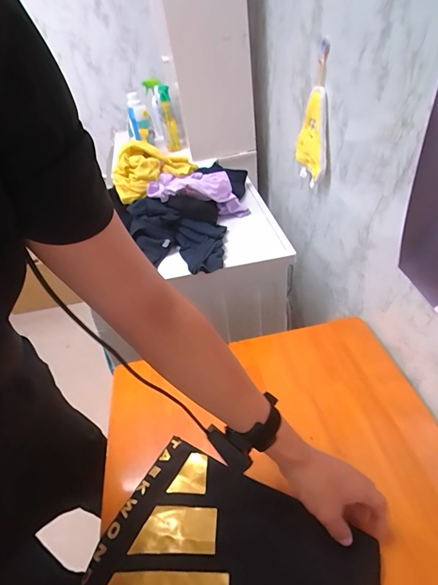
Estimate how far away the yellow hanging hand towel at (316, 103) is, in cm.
84.8
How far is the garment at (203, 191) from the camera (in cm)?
101.0
